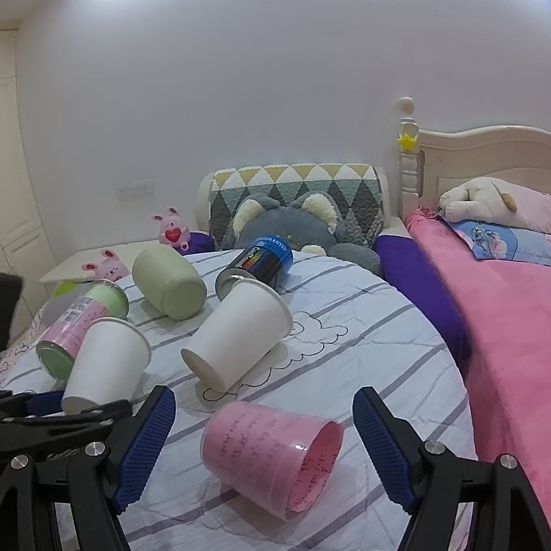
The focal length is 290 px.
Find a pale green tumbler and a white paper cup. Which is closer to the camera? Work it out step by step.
Pale green tumbler: at (168, 280), depth ≈ 31.4 cm
White paper cup: at (250, 319), depth ≈ 23.6 cm
Compare the depths: 23.6 < 31.4
Answer: white paper cup
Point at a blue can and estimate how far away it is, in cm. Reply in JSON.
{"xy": [266, 261], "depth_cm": 32.9}
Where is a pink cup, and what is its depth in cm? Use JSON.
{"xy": [276, 456], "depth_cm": 13.0}
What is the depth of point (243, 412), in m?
0.16
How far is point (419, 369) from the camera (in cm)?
22.8
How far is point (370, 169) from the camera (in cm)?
93.1
